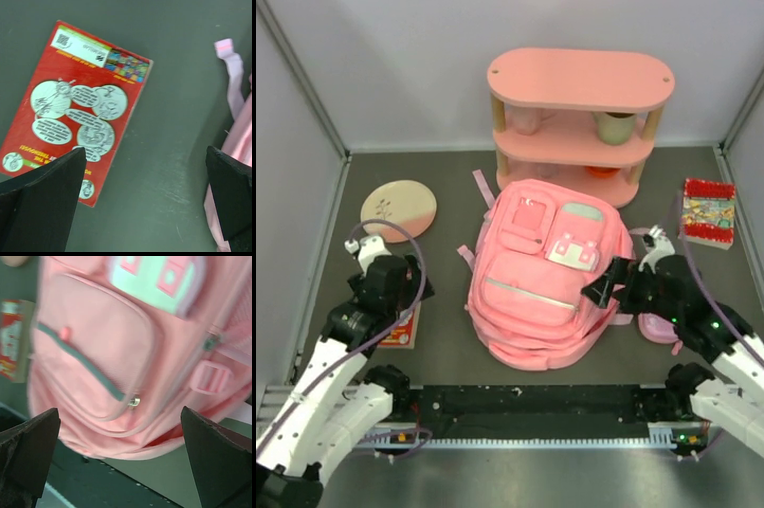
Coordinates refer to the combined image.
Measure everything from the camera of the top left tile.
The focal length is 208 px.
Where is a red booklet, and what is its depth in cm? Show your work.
Pixel: (74, 107)
Endpoints: (24, 94), (122, 135)
Size in pixels = sqrt((122 - 24)^2 + (135 - 94)^2) = 106 px
Physical size: about 12.8 cm
Distance = focal length * physical size / size in pixels = 208 * 12.8 / 106 = 25.1 cm
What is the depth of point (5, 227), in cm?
6.6
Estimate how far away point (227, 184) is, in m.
0.110
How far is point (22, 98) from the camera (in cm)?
26.0
